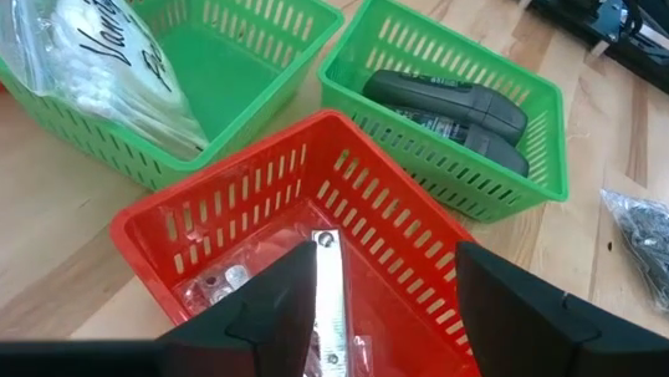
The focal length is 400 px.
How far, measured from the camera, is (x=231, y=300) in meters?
0.071

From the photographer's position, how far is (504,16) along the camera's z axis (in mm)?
449

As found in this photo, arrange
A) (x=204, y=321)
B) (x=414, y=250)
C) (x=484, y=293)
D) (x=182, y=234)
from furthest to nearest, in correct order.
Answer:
(x=414, y=250)
(x=182, y=234)
(x=484, y=293)
(x=204, y=321)

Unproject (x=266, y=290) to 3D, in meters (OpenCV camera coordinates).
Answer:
(-0.012, 0.019, 0.075)

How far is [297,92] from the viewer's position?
0.281 metres

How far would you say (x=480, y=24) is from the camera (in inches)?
16.58

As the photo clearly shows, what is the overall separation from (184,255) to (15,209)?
0.268 feet

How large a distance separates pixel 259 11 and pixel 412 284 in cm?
19.6

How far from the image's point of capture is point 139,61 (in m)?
0.181

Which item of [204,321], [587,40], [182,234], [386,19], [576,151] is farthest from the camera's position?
[587,40]

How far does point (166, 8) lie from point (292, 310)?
249 mm

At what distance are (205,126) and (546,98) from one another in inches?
9.00

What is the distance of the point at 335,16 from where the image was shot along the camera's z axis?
0.246 metres

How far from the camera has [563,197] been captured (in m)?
0.212

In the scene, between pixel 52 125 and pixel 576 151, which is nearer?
pixel 52 125

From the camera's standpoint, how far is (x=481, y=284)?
86 mm

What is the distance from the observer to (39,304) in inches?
6.63

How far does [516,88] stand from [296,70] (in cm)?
16.6

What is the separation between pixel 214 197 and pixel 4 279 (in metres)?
0.092

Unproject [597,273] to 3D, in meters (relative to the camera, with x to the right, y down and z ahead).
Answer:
(0.182, 0.059, 0.267)

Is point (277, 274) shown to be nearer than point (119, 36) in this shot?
Yes

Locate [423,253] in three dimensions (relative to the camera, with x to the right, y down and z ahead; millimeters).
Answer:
(43, 31, 194)

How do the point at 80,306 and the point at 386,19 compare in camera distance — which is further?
the point at 386,19
